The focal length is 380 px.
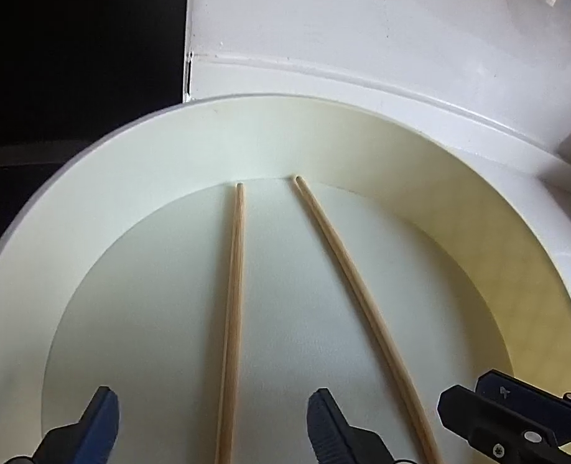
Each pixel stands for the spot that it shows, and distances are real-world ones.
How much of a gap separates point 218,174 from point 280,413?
13.0 centimetres

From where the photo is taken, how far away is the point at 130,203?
0.18 metres

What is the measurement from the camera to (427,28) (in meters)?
0.28

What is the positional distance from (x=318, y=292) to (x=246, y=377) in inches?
2.33

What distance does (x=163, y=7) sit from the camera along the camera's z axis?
0.18 meters

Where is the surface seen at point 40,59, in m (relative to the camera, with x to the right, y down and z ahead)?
(-0.139, -0.113, 0.181)

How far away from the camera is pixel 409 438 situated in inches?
6.25

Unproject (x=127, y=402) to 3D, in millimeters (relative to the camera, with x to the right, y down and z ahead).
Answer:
(-64, 70, 136)

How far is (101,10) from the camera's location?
169 mm

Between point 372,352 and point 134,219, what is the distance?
138 millimetres

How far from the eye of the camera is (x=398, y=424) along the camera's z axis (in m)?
0.16

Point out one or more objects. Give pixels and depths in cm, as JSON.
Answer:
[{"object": "cream round basin", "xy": [14, 280], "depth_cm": 11.2}]

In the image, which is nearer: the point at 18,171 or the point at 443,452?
the point at 443,452

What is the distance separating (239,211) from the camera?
207 mm

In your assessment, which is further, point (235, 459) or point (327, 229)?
point (327, 229)

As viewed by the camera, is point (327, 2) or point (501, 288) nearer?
point (501, 288)

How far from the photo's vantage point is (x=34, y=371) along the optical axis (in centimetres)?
12.3

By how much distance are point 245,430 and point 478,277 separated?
174mm
